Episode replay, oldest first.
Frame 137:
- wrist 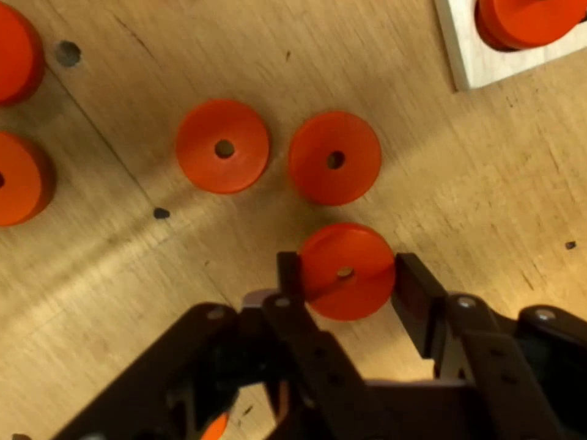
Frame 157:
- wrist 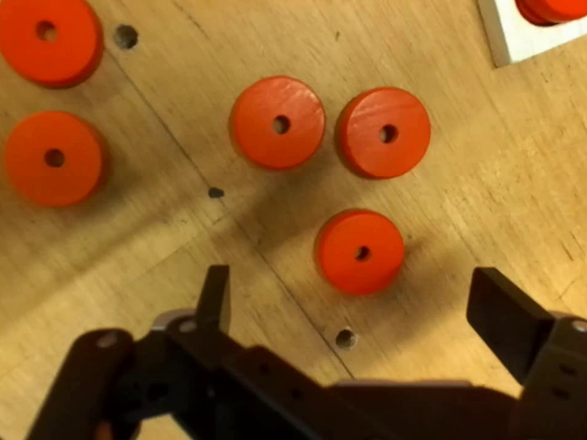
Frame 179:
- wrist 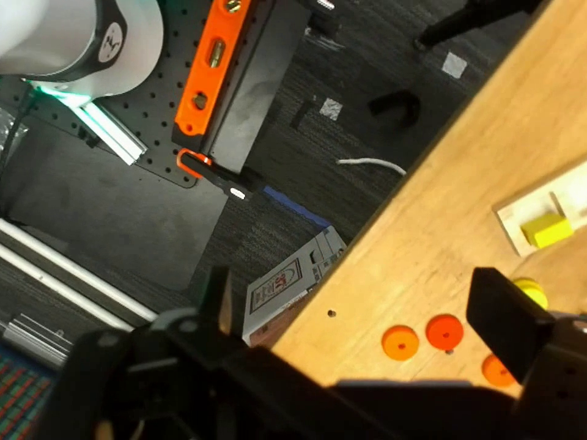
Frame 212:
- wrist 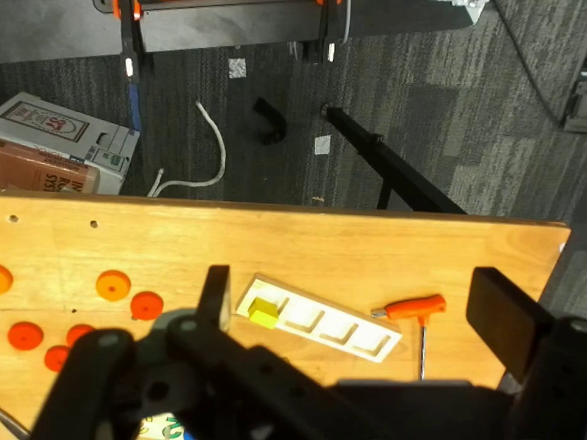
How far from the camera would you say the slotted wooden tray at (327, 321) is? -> Roughly 56.9 cm.
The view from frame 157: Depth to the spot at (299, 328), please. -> Roughly 20.3 cm.
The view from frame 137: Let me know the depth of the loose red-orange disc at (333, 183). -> Roughly 17.7 cm.
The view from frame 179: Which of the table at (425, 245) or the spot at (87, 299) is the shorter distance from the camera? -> The table at (425, 245).
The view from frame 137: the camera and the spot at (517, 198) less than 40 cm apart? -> Yes.
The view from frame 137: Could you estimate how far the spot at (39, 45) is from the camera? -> Roughly 16.0 cm.
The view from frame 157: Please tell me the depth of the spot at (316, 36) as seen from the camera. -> Roughly 18.1 cm.
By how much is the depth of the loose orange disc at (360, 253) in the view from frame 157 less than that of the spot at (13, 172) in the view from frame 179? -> 37.8 cm.
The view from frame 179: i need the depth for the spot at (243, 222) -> Roughly 137.4 cm.
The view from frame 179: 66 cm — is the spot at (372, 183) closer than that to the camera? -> No.
